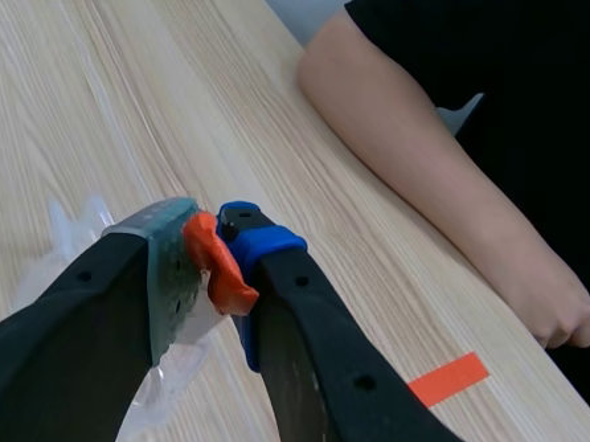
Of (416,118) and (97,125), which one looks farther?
(416,118)

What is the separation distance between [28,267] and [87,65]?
223mm

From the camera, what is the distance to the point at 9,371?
63 mm

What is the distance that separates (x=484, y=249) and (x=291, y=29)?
483mm

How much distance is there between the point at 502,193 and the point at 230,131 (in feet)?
0.801

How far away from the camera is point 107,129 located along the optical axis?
424 mm

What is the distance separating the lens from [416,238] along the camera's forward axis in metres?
0.459

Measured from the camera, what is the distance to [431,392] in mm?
367

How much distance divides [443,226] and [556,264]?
97 mm

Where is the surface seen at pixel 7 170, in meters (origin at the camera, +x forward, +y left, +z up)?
(0.368, 0.213, 0.038)

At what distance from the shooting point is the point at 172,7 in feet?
1.855

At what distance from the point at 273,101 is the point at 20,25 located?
0.253m

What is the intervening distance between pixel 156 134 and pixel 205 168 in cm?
5.4

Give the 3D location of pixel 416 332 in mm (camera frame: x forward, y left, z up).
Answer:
(397, -90, -84)

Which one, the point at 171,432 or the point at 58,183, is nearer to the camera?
the point at 171,432

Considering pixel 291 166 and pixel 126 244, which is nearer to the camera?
pixel 126 244

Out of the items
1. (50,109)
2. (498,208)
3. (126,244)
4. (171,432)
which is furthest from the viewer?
(498,208)

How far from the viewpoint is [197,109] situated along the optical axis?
475 mm

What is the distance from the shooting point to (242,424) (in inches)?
12.29

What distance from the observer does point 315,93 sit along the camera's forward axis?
0.514 metres

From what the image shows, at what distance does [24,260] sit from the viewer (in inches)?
12.99

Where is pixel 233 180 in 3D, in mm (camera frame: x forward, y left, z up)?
(435, 52, 34)

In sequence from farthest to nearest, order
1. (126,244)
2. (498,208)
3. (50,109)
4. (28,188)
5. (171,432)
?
(498,208)
(50,109)
(28,188)
(171,432)
(126,244)
